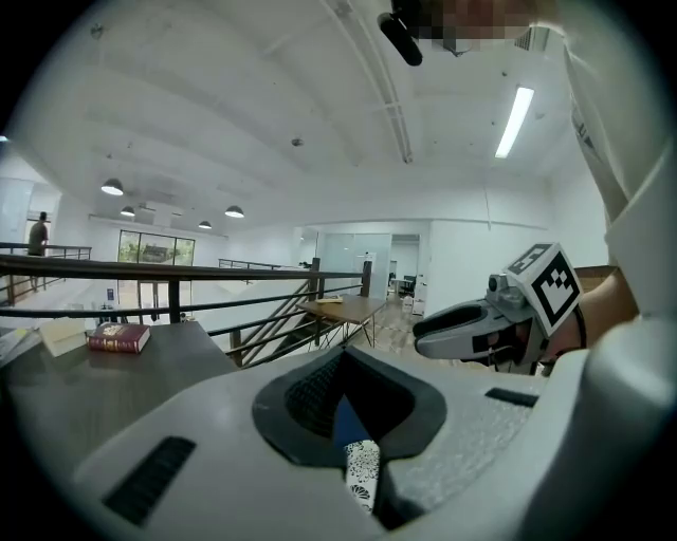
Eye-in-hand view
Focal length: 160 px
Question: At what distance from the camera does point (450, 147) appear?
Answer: 221.9 cm

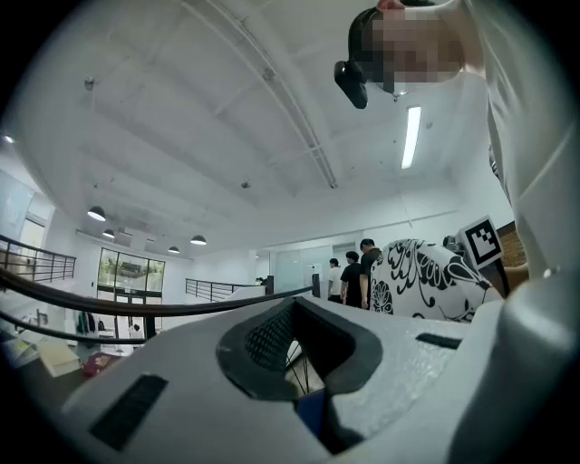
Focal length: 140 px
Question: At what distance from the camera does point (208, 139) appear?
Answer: 217.0 cm

